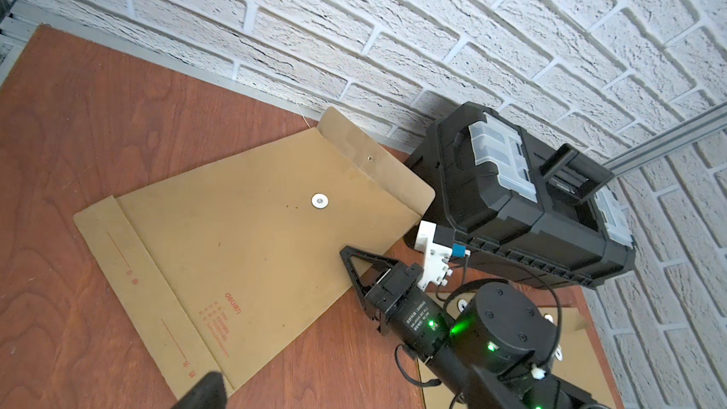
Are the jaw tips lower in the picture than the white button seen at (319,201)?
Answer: yes
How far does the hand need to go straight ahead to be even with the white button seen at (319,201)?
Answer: approximately 34.8 centimetres
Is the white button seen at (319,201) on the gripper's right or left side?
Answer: left
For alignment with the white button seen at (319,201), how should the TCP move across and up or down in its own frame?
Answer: left 4.5 centimetres, down 9.4 centimetres
